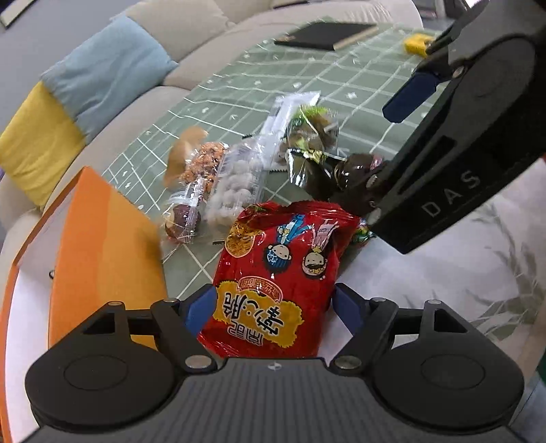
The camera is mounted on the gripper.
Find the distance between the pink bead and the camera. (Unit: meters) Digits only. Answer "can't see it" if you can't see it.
can't see it
How far away does the spot at pixel (152, 192) sit from the point where this was shot? (Unit: meters) Digits only.
0.332
Point to the red snack bag, then give the depth in meters. Answer "can't see it" if you can't see it.
(276, 276), 0.153 m
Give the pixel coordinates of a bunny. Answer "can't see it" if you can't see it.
can't see it
Let me know the depth of the spot at pixel (438, 115). (Unit: meters) Digits only.
0.072
